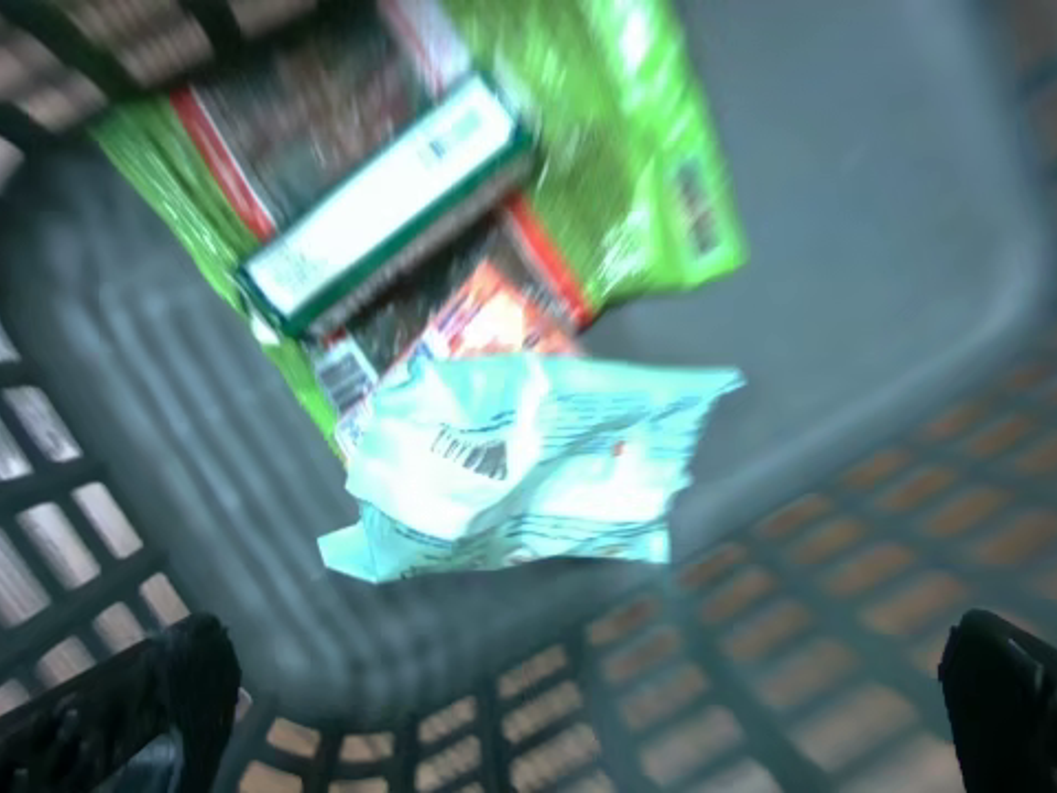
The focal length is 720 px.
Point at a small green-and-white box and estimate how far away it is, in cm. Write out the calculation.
Pixel: (384, 199)
Edges: (272, 318), (515, 111)
Span in the image = sqrt((515 - 272)^2 + (318 - 111)^2) = 319 px
Real span: about 8.9 cm
Depth = focal length * real span / span in the image = 720 * 8.9 / 319 = 20.1 cm
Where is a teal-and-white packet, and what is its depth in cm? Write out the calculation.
Pixel: (516, 461)
Edges: (345, 472), (693, 456)
Span in the image = sqrt((693 - 345)^2 + (472 - 456)^2) = 348 px
Real span: about 11.0 cm
Depth = focal length * real span / span in the image = 720 * 11.0 / 348 = 22.8 cm
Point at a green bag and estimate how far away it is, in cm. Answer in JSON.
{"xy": [626, 153], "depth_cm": 24.3}
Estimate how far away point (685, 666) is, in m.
0.21
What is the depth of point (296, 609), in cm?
25.6
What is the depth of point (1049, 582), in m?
0.18
